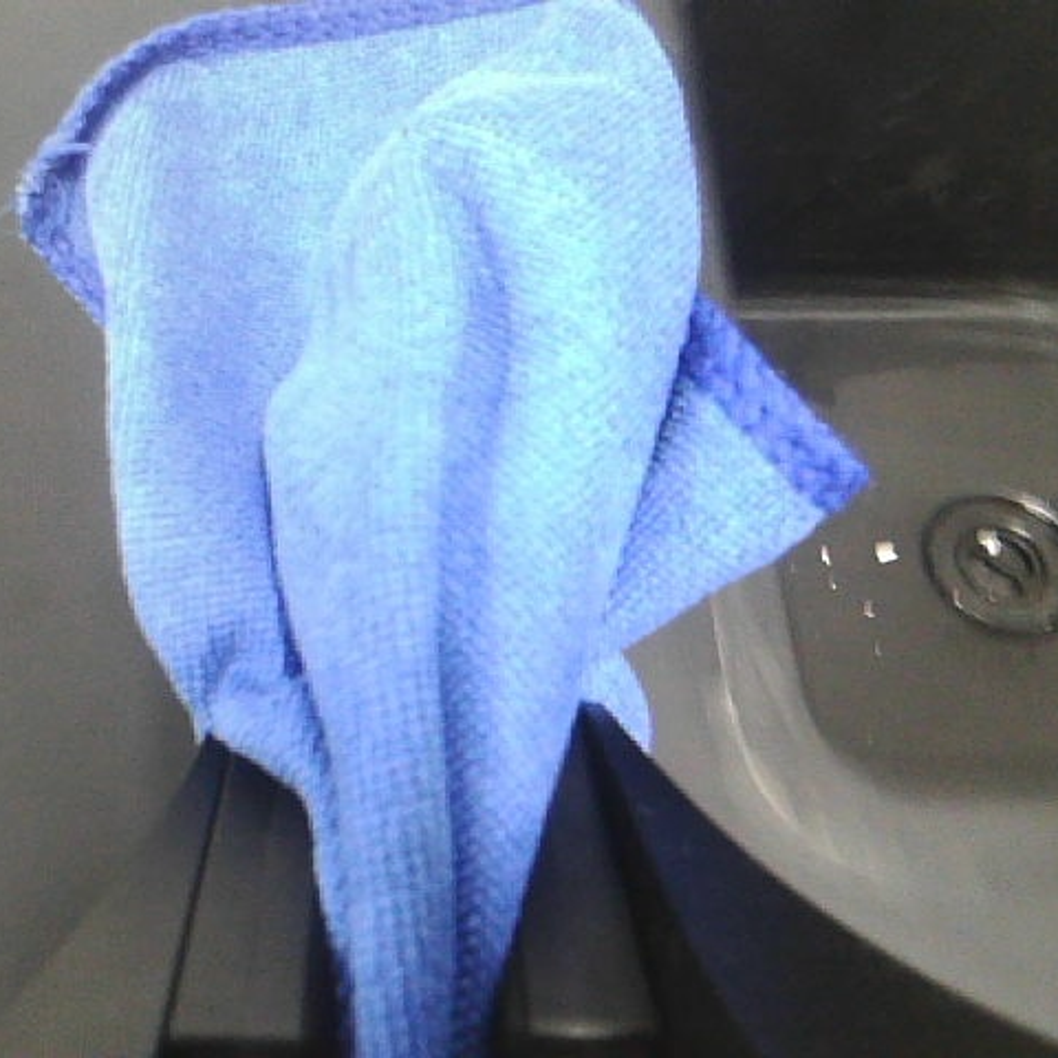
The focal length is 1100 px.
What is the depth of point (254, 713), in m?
0.097
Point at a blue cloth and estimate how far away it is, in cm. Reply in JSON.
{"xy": [433, 441], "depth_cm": 10.1}
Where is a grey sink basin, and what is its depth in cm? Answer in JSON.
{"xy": [940, 752], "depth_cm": 64.0}
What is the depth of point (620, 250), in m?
0.109
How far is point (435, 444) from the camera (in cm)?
10.1
